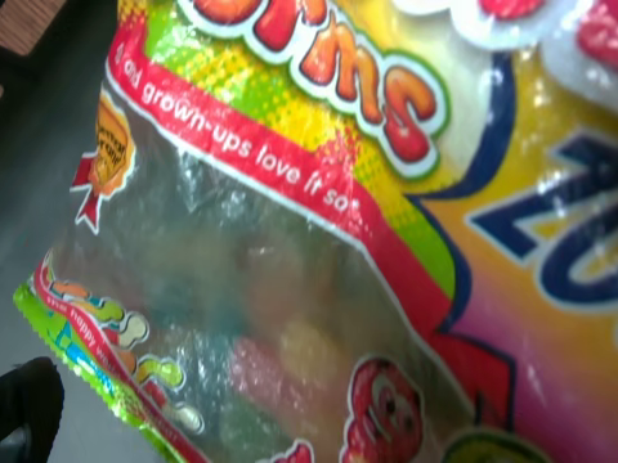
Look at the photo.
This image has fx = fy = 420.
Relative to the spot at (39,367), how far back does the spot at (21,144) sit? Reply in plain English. Approximately 5.1 centimeters.
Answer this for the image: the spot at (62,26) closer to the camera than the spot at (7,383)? no
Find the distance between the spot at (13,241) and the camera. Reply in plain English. Roughly 13.8 centimeters from the viewpoint.
